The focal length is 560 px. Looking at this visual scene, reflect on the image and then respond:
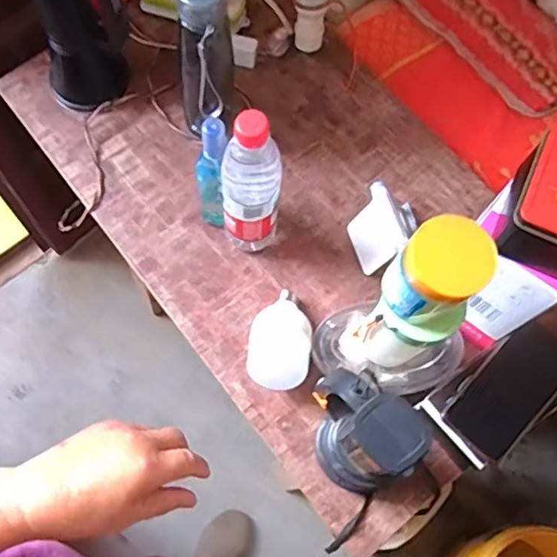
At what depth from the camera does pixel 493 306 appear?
606 mm

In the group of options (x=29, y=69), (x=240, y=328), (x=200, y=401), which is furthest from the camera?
(x=200, y=401)

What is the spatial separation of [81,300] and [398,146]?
89.5 cm

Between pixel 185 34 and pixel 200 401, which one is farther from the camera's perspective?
pixel 200 401

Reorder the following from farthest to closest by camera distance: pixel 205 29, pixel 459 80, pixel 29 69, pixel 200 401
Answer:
pixel 200 401, pixel 459 80, pixel 29 69, pixel 205 29

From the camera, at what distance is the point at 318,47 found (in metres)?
0.787

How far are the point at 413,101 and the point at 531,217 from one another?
487 millimetres

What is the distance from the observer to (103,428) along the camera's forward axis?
0.400m

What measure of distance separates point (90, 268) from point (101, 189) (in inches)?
27.30

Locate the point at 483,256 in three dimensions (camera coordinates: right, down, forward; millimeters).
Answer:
(149, -15, 422)

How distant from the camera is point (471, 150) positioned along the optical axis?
90.2 cm

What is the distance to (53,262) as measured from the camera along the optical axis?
1.370 metres

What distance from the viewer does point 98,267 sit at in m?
1.371

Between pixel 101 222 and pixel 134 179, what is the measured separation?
7.1 cm

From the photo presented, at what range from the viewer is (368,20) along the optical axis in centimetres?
94.8

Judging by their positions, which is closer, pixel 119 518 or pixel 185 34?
pixel 119 518

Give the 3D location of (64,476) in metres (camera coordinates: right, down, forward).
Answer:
(-0.145, 0.134, 0.363)

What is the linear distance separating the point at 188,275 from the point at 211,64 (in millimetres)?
251

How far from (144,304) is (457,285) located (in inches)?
40.72

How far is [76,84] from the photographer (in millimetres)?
774

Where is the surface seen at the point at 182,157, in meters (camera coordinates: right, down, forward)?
(-0.128, -0.160, 0.751)

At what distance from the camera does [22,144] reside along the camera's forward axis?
1015 millimetres
